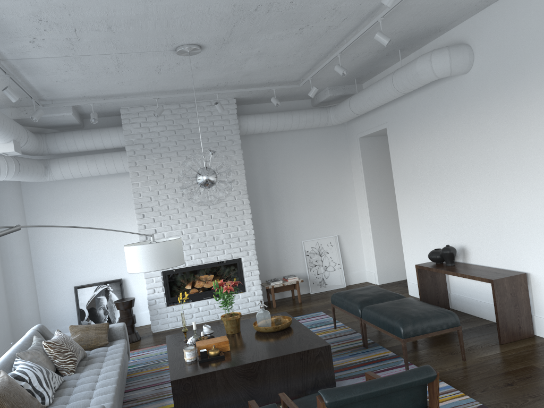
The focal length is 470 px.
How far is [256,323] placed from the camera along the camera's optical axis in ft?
15.4

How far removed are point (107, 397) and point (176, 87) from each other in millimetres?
3879

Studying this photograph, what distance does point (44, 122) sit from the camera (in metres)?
6.33

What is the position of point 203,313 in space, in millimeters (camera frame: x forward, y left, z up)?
(6853, 1001, -1588)

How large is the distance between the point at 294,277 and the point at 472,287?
275 centimetres

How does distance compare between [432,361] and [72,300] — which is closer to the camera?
[432,361]

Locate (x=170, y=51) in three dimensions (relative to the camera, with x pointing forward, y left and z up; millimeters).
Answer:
(4618, 992, 1492)

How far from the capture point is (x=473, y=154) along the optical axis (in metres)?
5.09

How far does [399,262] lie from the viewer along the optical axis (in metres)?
7.87

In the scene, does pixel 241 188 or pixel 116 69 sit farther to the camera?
pixel 241 188

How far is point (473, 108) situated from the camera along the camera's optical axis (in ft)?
16.4

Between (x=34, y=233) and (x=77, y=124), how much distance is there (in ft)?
5.62

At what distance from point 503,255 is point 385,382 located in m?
3.11

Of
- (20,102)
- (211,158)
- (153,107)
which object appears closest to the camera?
(211,158)

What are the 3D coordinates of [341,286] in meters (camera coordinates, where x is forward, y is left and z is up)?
(7.92, -1.17, -1.39)

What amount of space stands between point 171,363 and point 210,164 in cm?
189

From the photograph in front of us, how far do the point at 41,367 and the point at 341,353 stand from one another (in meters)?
2.74

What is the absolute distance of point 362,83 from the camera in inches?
286

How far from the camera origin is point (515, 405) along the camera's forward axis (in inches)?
130

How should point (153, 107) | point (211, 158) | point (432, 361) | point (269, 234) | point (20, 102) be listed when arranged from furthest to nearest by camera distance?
point (269, 234)
point (153, 107)
point (20, 102)
point (211, 158)
point (432, 361)

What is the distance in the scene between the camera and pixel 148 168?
264 inches

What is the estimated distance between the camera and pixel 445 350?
4497mm

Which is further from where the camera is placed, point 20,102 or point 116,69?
point 20,102
